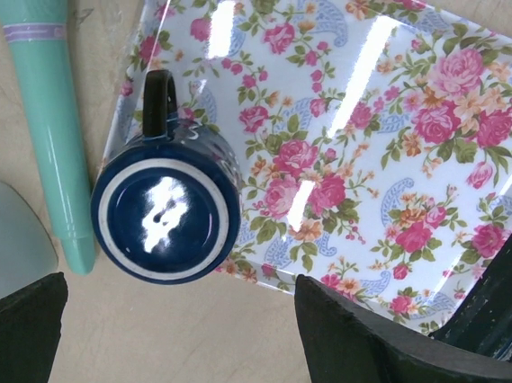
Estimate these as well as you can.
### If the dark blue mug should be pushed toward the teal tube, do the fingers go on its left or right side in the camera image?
Right.

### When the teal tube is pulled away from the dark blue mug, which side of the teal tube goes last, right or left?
Right.

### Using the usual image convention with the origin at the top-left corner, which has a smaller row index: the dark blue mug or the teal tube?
The teal tube.

